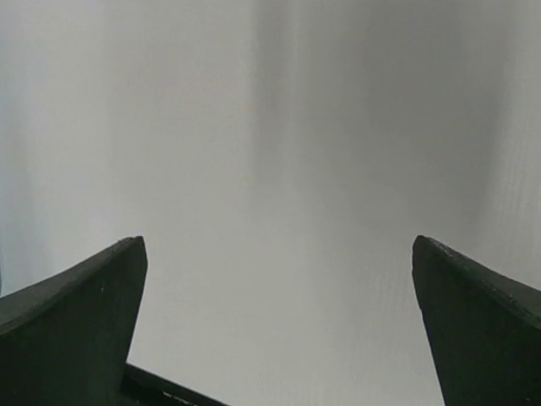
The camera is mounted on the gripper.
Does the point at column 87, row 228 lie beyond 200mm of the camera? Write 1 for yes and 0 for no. 1
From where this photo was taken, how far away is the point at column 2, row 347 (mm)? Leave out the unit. 76
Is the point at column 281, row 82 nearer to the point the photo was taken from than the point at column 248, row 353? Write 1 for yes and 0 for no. 1
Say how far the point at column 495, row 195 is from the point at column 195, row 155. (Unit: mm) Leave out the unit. 220
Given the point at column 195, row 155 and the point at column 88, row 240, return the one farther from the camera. point at column 88, row 240
